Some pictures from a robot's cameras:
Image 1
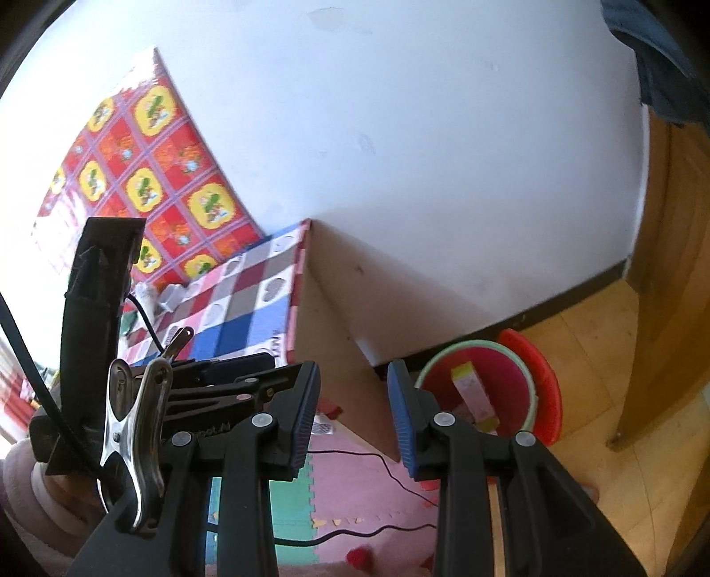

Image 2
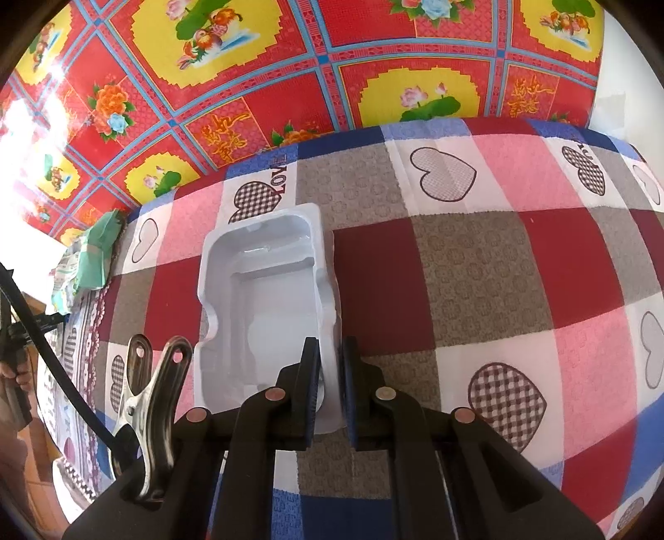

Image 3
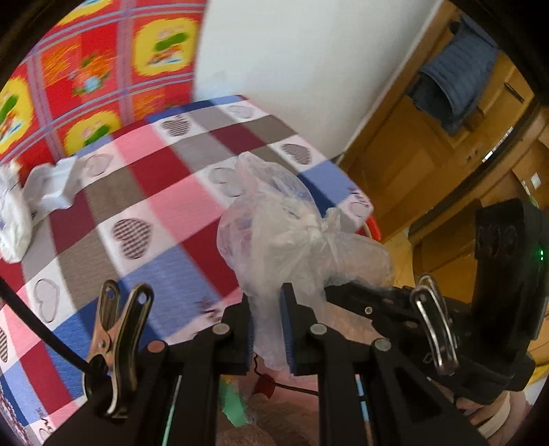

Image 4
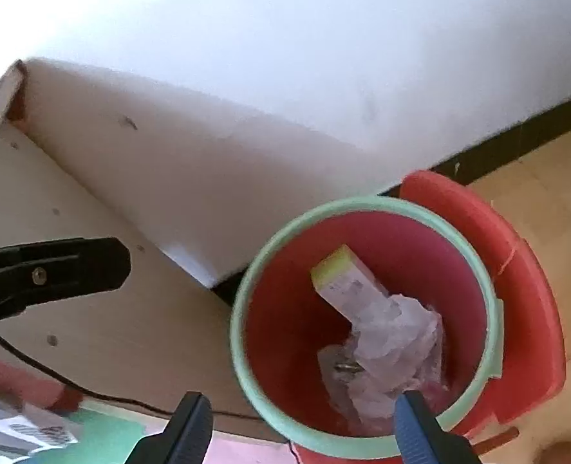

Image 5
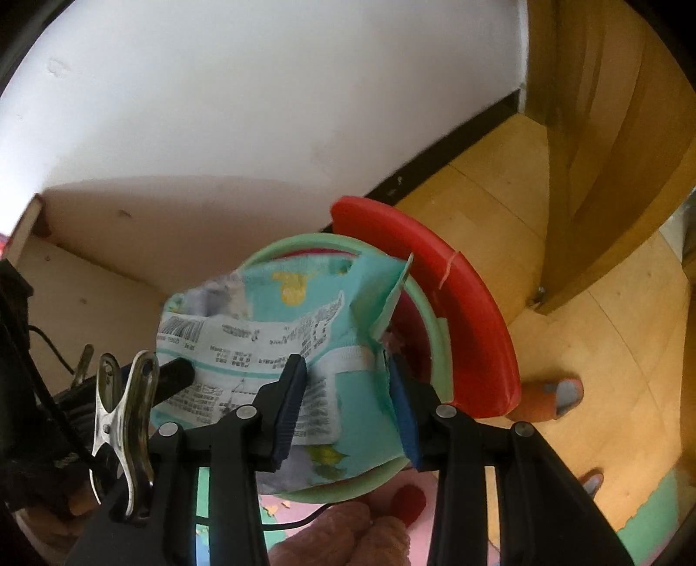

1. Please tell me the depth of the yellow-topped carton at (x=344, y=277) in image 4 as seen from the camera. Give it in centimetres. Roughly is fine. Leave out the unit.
40
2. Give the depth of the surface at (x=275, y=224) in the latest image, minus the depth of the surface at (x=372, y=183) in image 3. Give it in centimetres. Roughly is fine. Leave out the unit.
-66
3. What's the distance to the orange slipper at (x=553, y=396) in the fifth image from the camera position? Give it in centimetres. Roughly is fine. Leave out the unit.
43
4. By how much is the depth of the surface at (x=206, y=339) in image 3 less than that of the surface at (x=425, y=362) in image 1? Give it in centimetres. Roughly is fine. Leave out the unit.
94
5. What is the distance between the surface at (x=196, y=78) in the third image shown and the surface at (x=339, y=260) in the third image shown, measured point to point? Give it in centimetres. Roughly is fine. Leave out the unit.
40
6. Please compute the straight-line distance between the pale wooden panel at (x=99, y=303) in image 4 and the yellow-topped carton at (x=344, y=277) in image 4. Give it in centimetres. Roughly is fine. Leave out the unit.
28
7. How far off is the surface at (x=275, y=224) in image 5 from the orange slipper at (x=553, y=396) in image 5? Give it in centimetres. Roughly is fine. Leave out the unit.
74
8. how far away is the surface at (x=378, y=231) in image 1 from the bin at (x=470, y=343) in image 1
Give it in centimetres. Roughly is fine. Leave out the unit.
33
